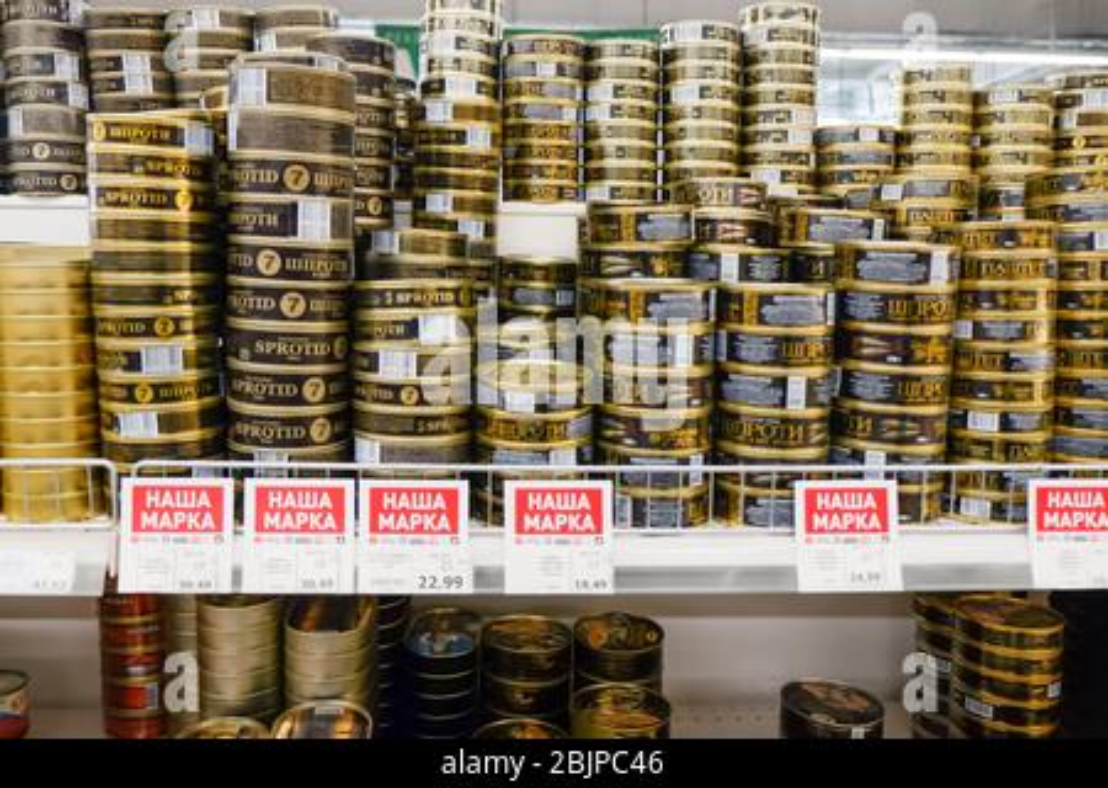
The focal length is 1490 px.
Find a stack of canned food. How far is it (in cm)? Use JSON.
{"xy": [291, 254], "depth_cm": 120.6}
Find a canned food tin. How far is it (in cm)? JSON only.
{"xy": [776, 385], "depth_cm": 123.7}
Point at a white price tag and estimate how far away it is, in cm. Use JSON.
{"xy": [414, 538], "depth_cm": 117.0}
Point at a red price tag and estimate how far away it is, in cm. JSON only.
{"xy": [557, 538], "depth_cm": 117.4}
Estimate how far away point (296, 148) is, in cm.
119.9
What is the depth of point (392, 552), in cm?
116.0
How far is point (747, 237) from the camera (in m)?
1.35
